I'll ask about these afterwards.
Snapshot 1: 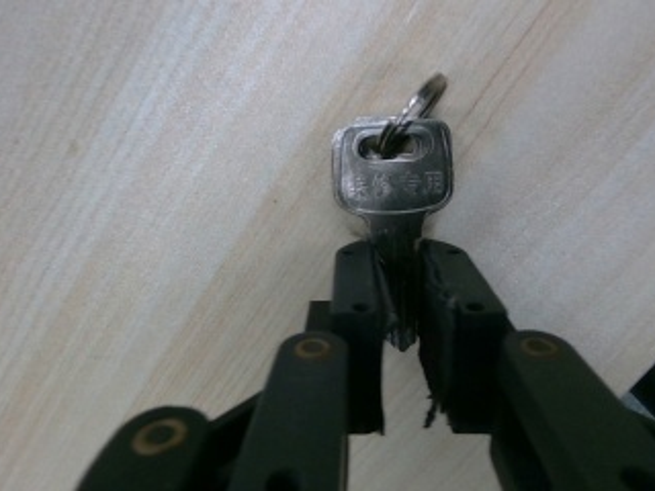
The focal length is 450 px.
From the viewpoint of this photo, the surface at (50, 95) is 105 mm away.
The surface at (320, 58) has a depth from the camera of 99 mm.
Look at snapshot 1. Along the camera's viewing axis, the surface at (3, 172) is 110 mm out.
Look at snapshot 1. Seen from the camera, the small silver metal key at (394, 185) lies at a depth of 86 mm.
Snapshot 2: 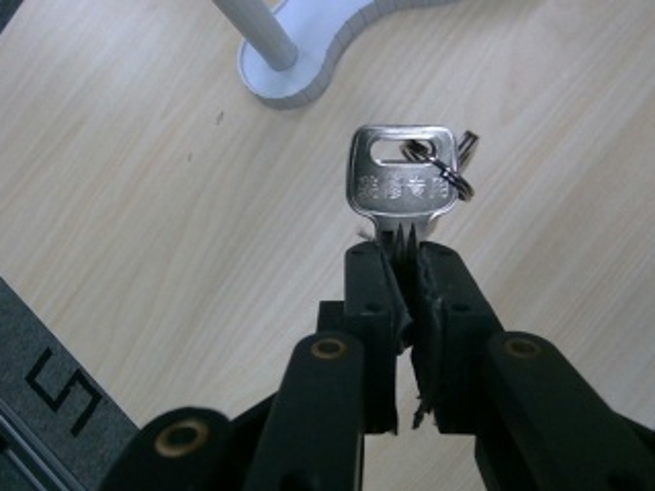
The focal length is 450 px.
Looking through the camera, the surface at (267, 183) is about 285 mm away.
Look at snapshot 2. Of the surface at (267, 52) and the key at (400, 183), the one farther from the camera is the surface at (267, 52).
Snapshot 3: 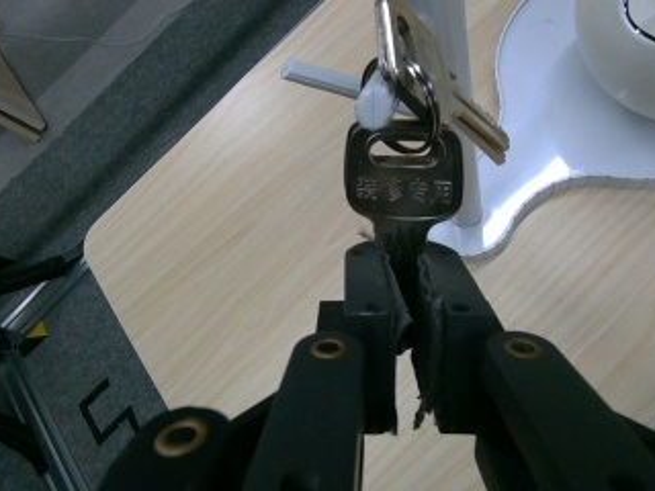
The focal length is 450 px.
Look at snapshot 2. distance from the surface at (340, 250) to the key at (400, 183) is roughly 155 mm
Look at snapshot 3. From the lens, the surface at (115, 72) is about 1496 mm away.
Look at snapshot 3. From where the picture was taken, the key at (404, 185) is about 103 mm away.
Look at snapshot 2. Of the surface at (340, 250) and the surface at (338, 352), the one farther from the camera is the surface at (340, 250).
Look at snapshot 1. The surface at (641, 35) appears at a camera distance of 93 mm.
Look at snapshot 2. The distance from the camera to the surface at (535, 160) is 240 mm.
